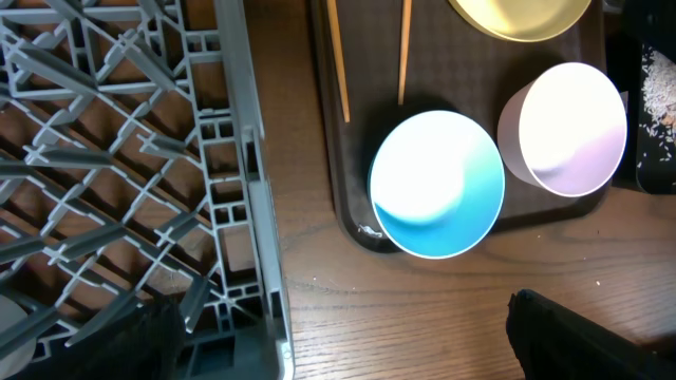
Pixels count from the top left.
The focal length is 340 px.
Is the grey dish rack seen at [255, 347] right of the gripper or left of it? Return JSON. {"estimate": "left"}
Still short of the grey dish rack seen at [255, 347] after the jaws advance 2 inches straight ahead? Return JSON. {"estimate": true}
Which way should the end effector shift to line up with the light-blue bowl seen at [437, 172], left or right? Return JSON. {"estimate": "right"}
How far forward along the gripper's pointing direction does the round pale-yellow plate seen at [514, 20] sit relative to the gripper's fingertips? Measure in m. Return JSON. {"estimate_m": 0.302}
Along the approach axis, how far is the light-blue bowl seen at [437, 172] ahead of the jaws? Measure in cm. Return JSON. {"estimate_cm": 22.4}
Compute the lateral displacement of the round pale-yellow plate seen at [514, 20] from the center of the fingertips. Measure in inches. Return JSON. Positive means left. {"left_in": -6.7}
